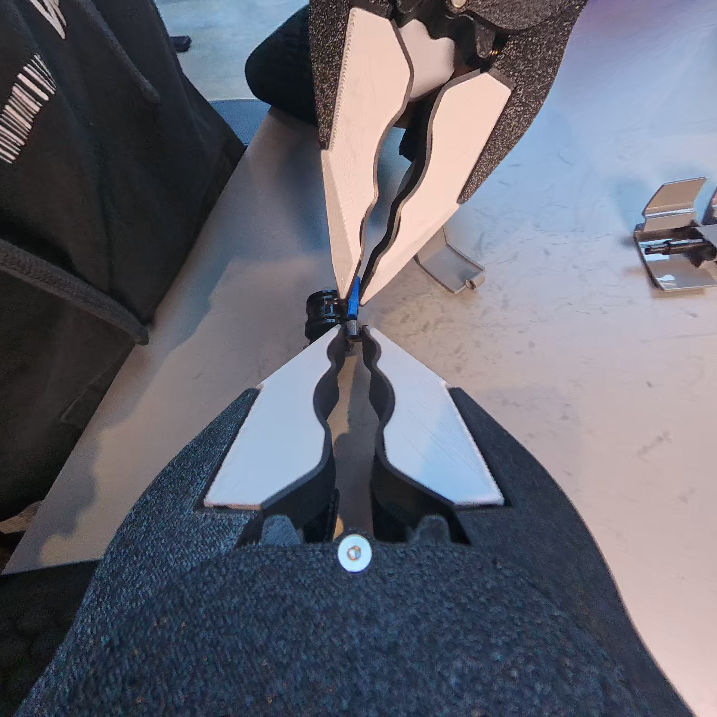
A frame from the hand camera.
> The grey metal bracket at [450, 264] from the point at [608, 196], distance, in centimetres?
10.3
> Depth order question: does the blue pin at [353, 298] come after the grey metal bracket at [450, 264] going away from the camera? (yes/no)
no
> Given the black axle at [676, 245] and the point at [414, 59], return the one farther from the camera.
black axle at [676, 245]
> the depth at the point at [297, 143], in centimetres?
25.7
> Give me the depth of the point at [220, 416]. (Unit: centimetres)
8.4
